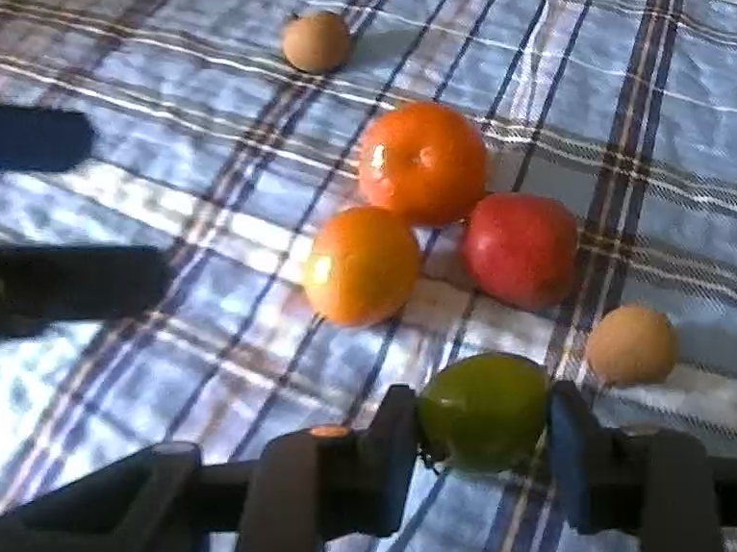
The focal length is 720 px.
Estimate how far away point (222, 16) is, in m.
0.297
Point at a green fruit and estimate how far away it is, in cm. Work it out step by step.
Pixel: (484, 410)
Endpoints: (483, 354), (483, 471)
Apparent span = 471 - 354 = 117 px
Actual span ≈ 2.3 cm
Depth = focal length × actual span / apparent span = 720 × 2.3 / 117 = 14.2 cm
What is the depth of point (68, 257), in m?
0.127
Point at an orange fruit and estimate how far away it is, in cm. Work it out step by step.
Pixel: (419, 154)
Endpoints: (358, 163), (486, 163)
Apparent span = 486 - 358 = 128 px
Actual span ≈ 3.9 cm
Depth = focal length × actual span / apparent span = 720 × 3.9 / 128 = 21.9 cm
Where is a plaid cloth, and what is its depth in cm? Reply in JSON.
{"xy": [634, 14], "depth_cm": 30.5}
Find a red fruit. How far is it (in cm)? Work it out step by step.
Pixel: (521, 240)
Endpoints: (462, 247), (574, 254)
Apparent span = √((574 - 462)² + (254 - 247)²) = 112 px
Actual span ≈ 3.1 cm
Depth = focal length × actual span / apparent span = 720 × 3.1 / 112 = 19.9 cm
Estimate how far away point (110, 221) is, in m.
0.222
